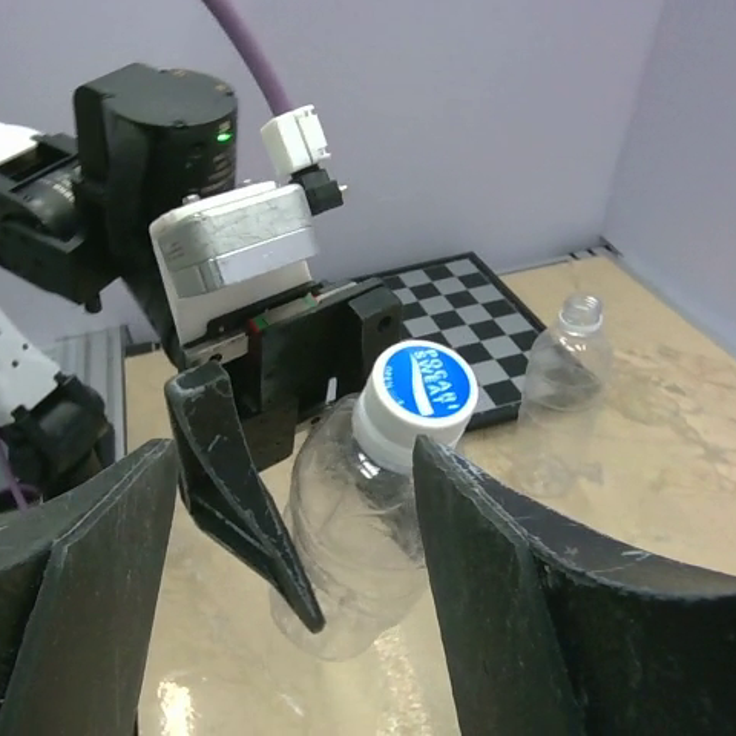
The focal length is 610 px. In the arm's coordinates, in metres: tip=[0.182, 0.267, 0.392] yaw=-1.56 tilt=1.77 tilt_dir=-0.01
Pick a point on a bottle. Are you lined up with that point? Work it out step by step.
Bottle: pixel (571, 359)
Spot straight below the gripper: below the image
Offset right in the image: about 0.198 m
Offset up in the image: about 0.275 m
Image right, in the arm's axes = (cos(yaw), sin(yaw)) = (cos(-1.56), sin(-1.56)) = (0.011, -1.000)
Image up, in the arm's axes = (-sin(yaw), cos(yaw)) = (1.000, 0.011)
Move = offset right * image right + offset up * image up = 0.198 * (0.011, -1.000) + 0.275 * (1.000, 0.011) = (0.277, -0.195) m
Goal = tip + move = (0.182, 0.267) + (0.277, -0.195) = (0.459, 0.072) m
Length of the move = sqrt(0.277^2 + (-0.195)^2) = 0.339 m
Lined up (within 0.02 m)? 0.339 >= 0.02, so no
